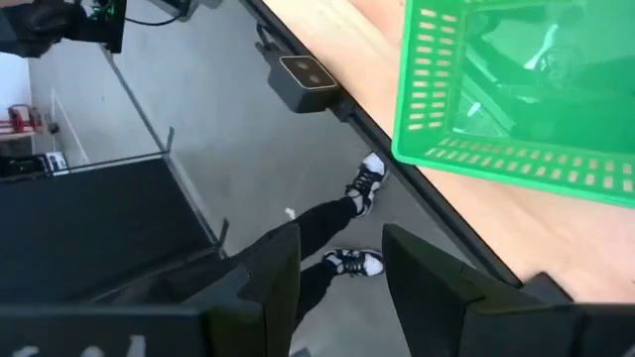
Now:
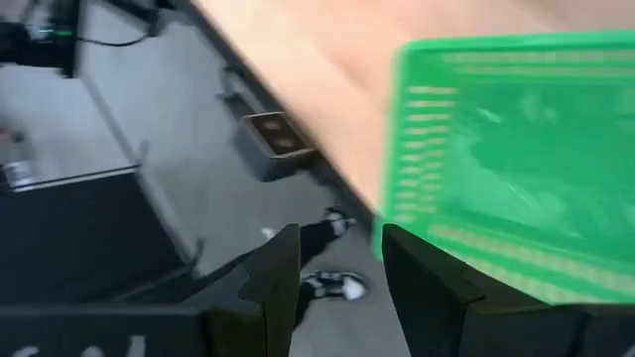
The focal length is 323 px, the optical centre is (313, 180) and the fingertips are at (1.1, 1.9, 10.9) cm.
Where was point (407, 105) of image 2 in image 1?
[417, 24]
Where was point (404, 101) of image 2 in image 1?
[414, 20]
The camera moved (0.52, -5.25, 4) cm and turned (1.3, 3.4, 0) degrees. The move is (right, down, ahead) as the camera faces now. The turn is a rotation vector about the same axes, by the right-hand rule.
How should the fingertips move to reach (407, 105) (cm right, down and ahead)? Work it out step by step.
Match in image 1: (417, 24)
Lens distortion: small
With the camera's turn undone = (417, 24) rotated by (-1.3, -3.4, 0) degrees = (395, 35)
Shift in y = 35 - 105 = -70 px
Pixels from centre = 35 - 180 = -145 px
Depth = (focal length * move down - pixels from centre * move ahead) / shift = (323 * (-5.25) - (-145) * 4) / (-70) = (-1695.75 - (-580)) / (-70) = -1115.75 / (-70) = 15.9 cm
Right of the camera = (x - centre x) * depth / focal length = (407 - 313) * 15.9 / 323 = 4.6 cm
Down from the camera = (y - centre y) * depth / focal length = (105 - 180) * 15.9 / 323 = -3.7 cm
Offset = (right, down, depth) - fingertips = (4.6, -3.7, 15.9) - (1.1, 1.9, 10.9) = (3.5, -5.6, 5.0) cm
If I closed now, would that point be between the fingertips? no
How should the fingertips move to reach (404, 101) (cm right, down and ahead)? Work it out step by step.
Match in image 1: (414, 20)
Lens distortion: small
With the camera's turn undone = (414, 20) rotated by (-1.3, -3.4, 0) degrees = (392, 32)
Shift in y = 32 - 101 = -69 px
Pixels from centre = 32 - 180 = -148 px
Depth = (focal length * move down - pixels from centre * move ahead) / shift = (323 * (-5.25) - (-148) * 4) / (-69) = (-1695.75 - (-592)) / (-69) = -1103.75 / (-69) = 16.0 cm
Right of the camera = (x - centre x) * depth / focal length = (404 - 313) * 16.0 / 323 = 4.5 cm
Down from the camera = (y - centre y) * depth / focal length = (101 - 180) * 16.0 / 323 = -3.9 cm
Offset = (right, down, depth) - fingertips = (4.5, -3.9, 16.0) - (1.1, 1.9, 10.9) = (3.4, -5.8, 5.1) cm
If I closed now, would that point be between the fingertips? no
